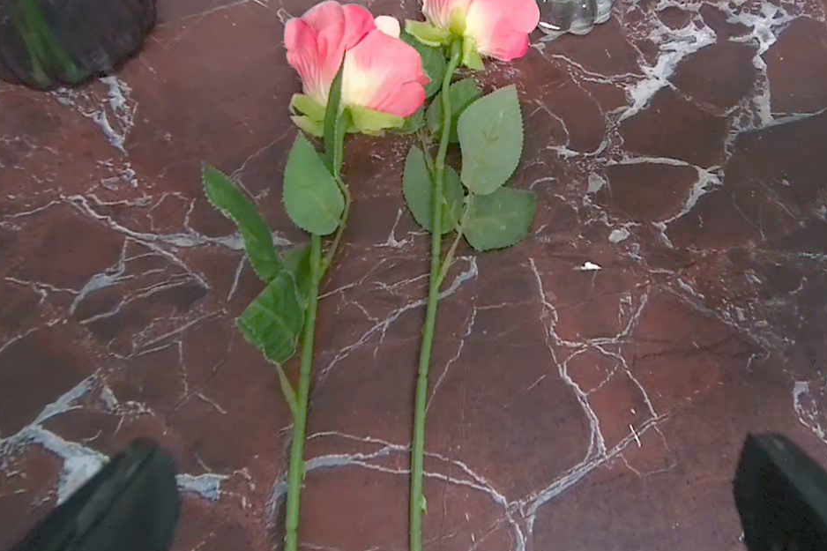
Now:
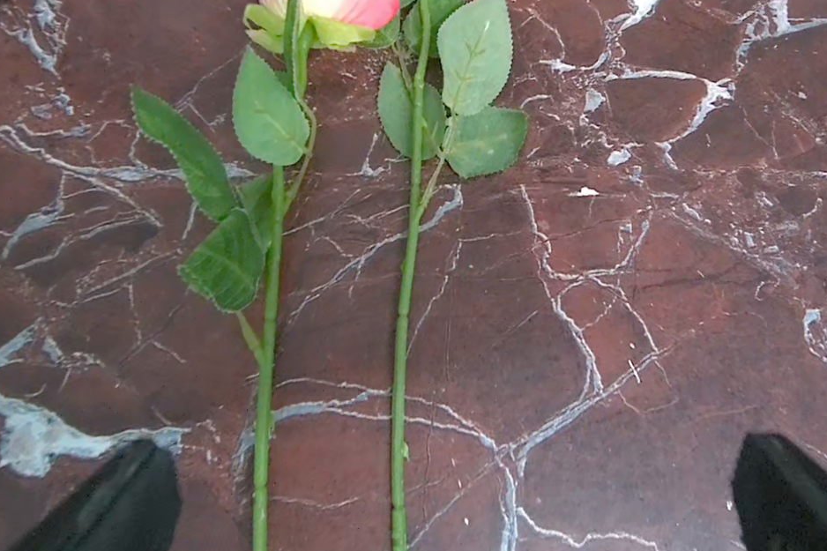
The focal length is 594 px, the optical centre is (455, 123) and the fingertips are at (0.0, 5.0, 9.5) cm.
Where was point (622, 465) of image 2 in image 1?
[625, 526]
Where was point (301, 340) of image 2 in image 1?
[330, 396]
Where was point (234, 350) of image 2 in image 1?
[270, 403]
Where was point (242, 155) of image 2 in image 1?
[285, 225]
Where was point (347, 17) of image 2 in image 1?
[379, 106]
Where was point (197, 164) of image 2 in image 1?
[251, 230]
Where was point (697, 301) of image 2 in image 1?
[693, 370]
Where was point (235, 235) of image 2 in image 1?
[282, 294]
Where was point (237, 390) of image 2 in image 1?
[271, 441]
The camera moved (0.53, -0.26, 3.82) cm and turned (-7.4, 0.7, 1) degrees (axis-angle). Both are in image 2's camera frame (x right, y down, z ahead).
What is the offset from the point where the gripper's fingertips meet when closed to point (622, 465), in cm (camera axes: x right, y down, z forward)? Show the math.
Match in image 1: (625, 526)
Lens distortion: small, but non-square pixels can throw off triangulation
Depth by eye: about 25.3 cm
Right of the camera: about 7.1 cm
Down from the camera: about 13.7 cm
Offset = (right, down, depth) - fingertips = (7.1, 13.7, 25.3) - (0.0, 5.0, 9.5) = (7.1, 8.7, 15.8) cm
Would the fingertips close on that exact spot? no
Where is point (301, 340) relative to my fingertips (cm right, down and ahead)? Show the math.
Match in image 1: (330, 396)
Lens distortion: small
Corrected for the turn = (330, 396) rotated by (7.4, -0.7, -1) degrees = (333, 310)
Disparity in x = 333 - 301 = 32 px
Pixels from centre = 333 - 455 = -122 px
Depth = (focal length * move right - pixels from centre * move ahead) / disparity = (594 * 0.53 - (-122) * 3.82) / 32 = (314.82 - (-466.04)) / 32 = 780.86 / 32 = 24.4 cm
Right of the camera: about -6.3 cm
Down from the camera: about 8.4 cm
Offset = (right, down, depth) - fingertips = (-6.3, 8.4, 24.4) - (0.0, 5.0, 9.5) = (-6.3, 3.4, 14.9) cm
Would the fingertips close on that exact spot? no
